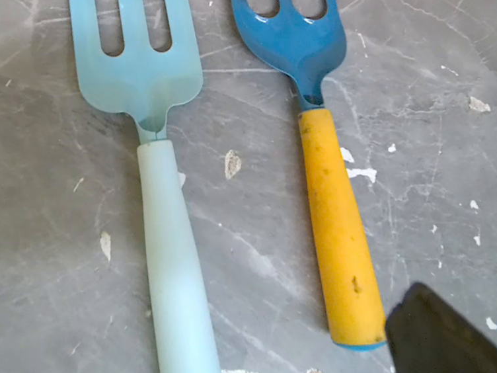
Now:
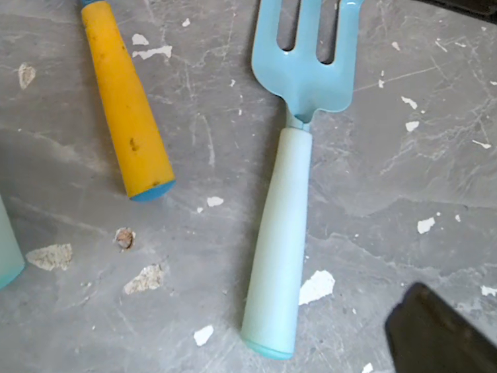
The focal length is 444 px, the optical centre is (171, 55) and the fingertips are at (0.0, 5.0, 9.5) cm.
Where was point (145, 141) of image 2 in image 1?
[365, 284]
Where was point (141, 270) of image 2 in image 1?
out of view
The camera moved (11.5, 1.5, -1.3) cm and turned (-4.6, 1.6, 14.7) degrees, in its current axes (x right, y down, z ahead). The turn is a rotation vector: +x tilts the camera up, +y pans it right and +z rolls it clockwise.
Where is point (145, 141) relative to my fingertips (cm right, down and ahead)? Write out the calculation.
Same point in image 1: (365, 284)
Lens distortion: small
Without the rotation = (365, 284) rotated by (4.6, -1.6, -14.7) degrees = (389, 187)
Disparity in x = 389 - 145 = 244 px
Pixels from centre = 389 - 171 = 218 px
Depth = (focal length · move right - pixels from centre · move ahead) / disparity = (444 · 11.5 - 218 · (-1.3)) / 244 = (5106 - (-283.4)) / 244 = 5389.4 / 244 = 22.1 cm
Right of the camera ≈ -1.3 cm
Down from the camera ≈ 4.0 cm
Offset = (right, down, depth) - fingertips = (-1.3, 4.0, 22.1) - (0.0, 5.0, 9.5) = (-1.3, -1.0, 12.6) cm
Between the fingers? no
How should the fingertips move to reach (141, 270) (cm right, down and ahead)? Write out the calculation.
Same point in image 1: out of view, so can't triangulate
Depth ≈ 22.4 cm
Right of the camera ≈ -1.5 cm
Down from the camera ≈ 10.2 cm
Offset = (right, down, depth) - fingertips = (-1.5, 10.2, 22.4) - (0.0, 5.0, 9.5) = (-1.5, 5.2, 12.9) cm
Between the fingers? no
